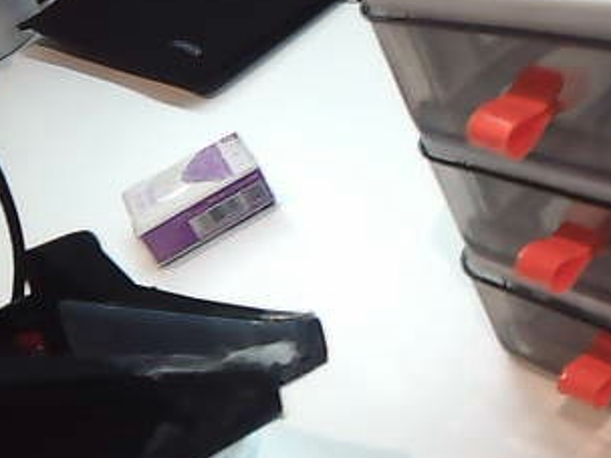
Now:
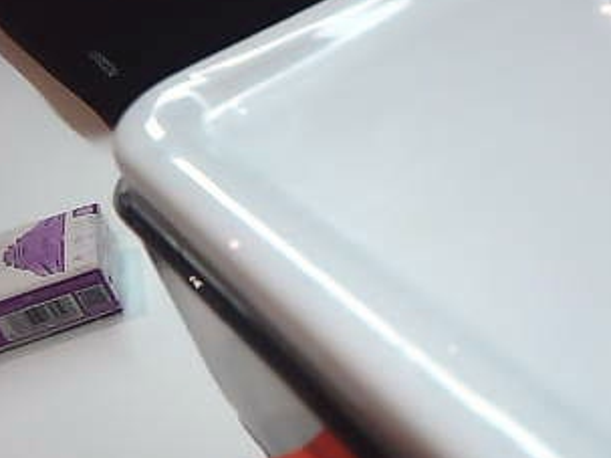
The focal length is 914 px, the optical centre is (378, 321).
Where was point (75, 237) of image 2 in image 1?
[232, 153]
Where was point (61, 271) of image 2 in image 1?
[231, 175]
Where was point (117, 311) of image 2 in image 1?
[271, 203]
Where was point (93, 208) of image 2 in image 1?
[234, 135]
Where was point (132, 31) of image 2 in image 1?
[198, 21]
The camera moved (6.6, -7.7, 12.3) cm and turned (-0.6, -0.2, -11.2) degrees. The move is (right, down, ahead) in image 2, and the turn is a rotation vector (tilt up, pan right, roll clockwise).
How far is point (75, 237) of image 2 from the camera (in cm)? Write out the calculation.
Same point in image 1: (232, 153)
Lens distortion: small
With the camera's turn undone = (232, 153) rotated by (0.6, 0.2, 11.2) degrees = (271, 118)
Shift in x = 271 - 75 = 196 px
Pixels from centre = 271 - 378 = -107 px
Depth = (focal length * move right - pixels from centre * move ahead) / shift = (914 * 6.6 - (-107) * 12.3) / 196 = (6032.4 - (-1316.1)) / 196 = 7348.5 / 196 = 37.5 cm
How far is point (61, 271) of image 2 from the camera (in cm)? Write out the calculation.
Same point in image 1: (231, 175)
Lens distortion: small
With the camera's turn undone = (231, 175) rotated by (0.6, 0.2, 11.2) degrees = (266, 140)
Shift in x = 266 - 61 = 205 px
Pixels from centre = 266 - 378 = -112 px
Depth = (focal length * move right - pixels from centre * move ahead) / shift = (914 * 6.6 - (-112) * 12.3) / 205 = (6032.4 - (-1377.6)) / 205 = 7410 / 205 = 36.1 cm
